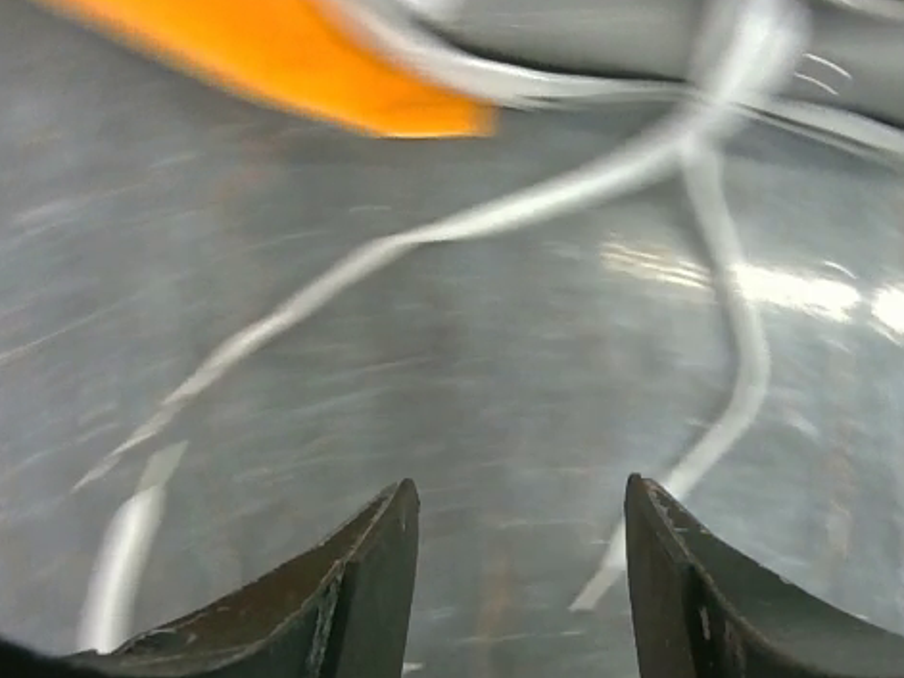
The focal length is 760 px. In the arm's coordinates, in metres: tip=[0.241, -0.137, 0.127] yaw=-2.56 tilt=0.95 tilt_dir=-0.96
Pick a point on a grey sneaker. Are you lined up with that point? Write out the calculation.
Grey sneaker: at (528, 22)
Going straight down, the gripper lands at: (541, 480)
Gap right in the image ≈ -0.001 m
Gap up in the image ≈ 0.144 m
Image right, in the arm's axes = (cos(yaw), sin(yaw)) = (cos(-2.56), sin(-2.56)) = (-0.836, -0.549)
Image up, in the arm's axes = (-sin(yaw), cos(yaw)) = (0.549, -0.836)
Move = gap right × image right + gap up × image up = -0.001 × (-0.836, -0.549) + 0.144 × (0.549, -0.836) = (0.080, -0.120) m
Target = tip + move = (0.241, -0.137) + (0.080, -0.120) = (0.321, -0.257) m
Distance to move = √(0.080² + (-0.120)²) = 0.144 m
Lined up (within 0.02 m)? 0.144 ≥ 0.02, so no
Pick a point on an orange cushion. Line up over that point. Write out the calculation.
Orange cushion: at (221, 8)
Going straight down, the gripper lands at: (541, 480)
Gap right in the image ≈ -0.103 m
Gap up in the image ≈ 0.156 m
Image right, in the arm's axes = (cos(yaw), sin(yaw)) = (cos(-2.56), sin(-2.56)) = (-0.836, -0.549)
Image up, in the arm's axes = (-sin(yaw), cos(yaw)) = (0.549, -0.836)
Move = gap right × image right + gap up × image up = -0.103 × (-0.836, -0.549) + 0.156 × (0.549, -0.836) = (0.172, -0.074) m
Target = tip + move = (0.241, -0.137) + (0.172, -0.074) = (0.413, -0.211) m
Distance to move = √(0.172² + (-0.074)²) = 0.187 m
Already lined up (within 0.02 m)? 0.187 ≥ 0.02, so no
